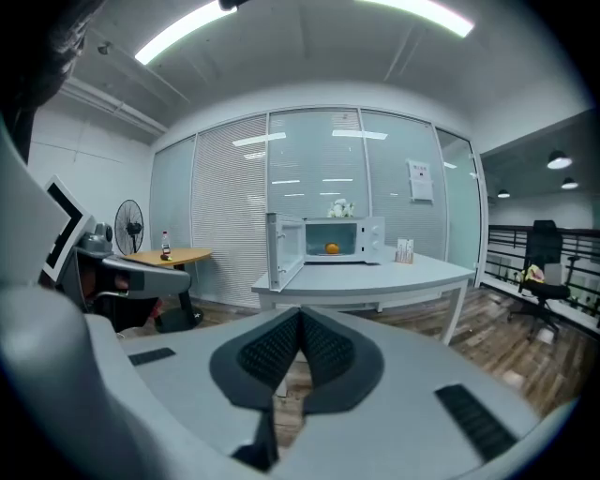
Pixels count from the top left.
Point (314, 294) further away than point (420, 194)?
nope

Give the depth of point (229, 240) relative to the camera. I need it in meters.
1.55

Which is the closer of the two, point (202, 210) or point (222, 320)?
point (222, 320)

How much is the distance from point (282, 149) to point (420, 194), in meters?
1.62

